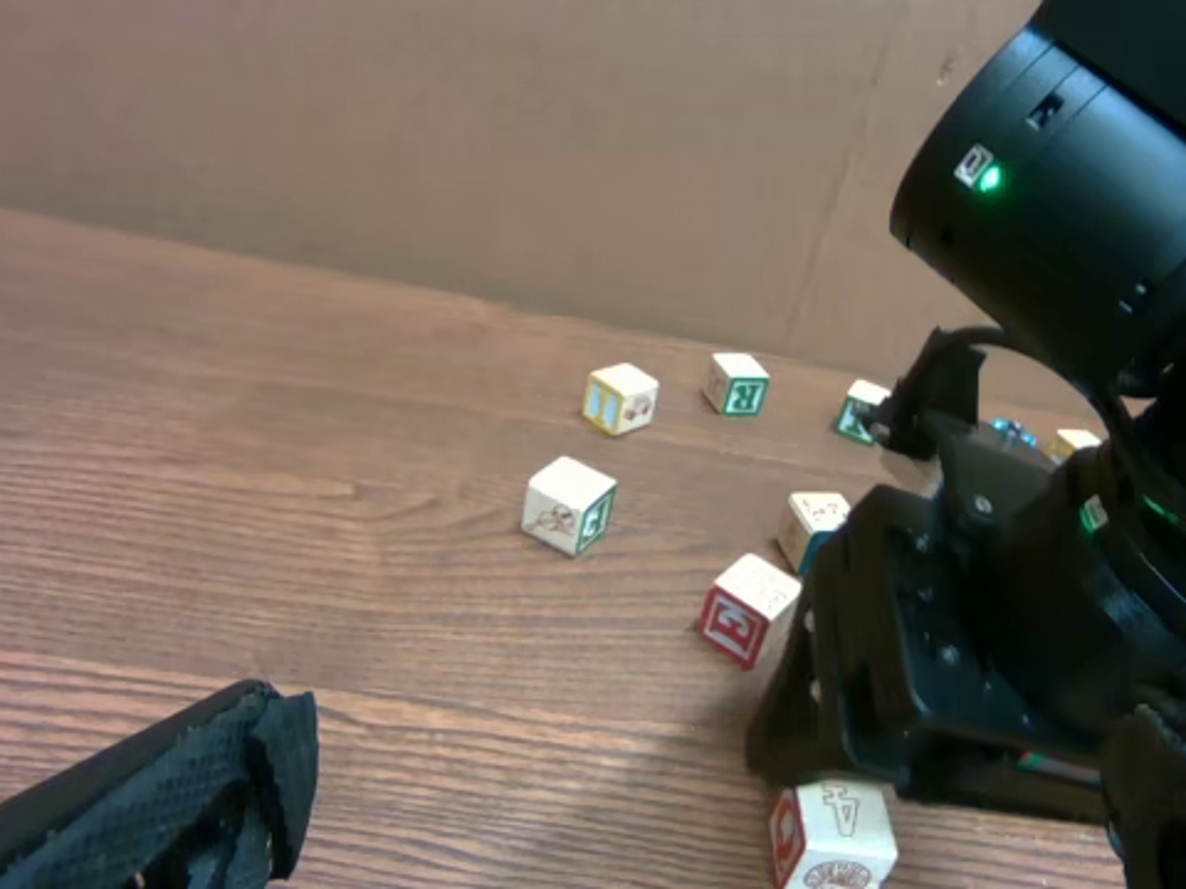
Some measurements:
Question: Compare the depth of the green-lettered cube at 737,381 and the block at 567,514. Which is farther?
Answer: the green-lettered cube

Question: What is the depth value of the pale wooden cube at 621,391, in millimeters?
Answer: 458 millimeters

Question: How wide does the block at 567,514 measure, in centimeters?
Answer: 3.9 centimeters

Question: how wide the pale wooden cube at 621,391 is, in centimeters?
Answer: 4.2 centimeters

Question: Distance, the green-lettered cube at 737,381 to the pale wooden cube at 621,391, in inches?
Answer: 3.5 inches

